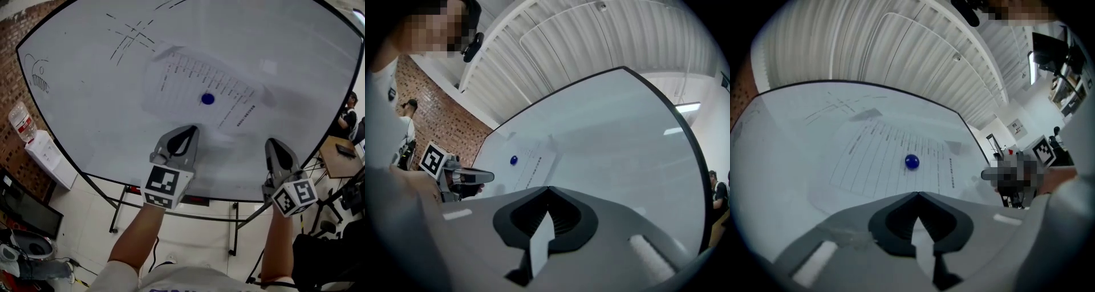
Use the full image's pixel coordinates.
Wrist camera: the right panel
- Give your best guess for how wide the magnet at <911, 163> is. Answer in centimeters.
- 2.8 cm
- How long would a straight line from the paper at <883, 165> to the magnet at <911, 163> be? Answer in centimeters.
- 5.1 cm
- Camera distance of the magnet at <911, 163>? Answer in centimeters.
- 16.0 cm
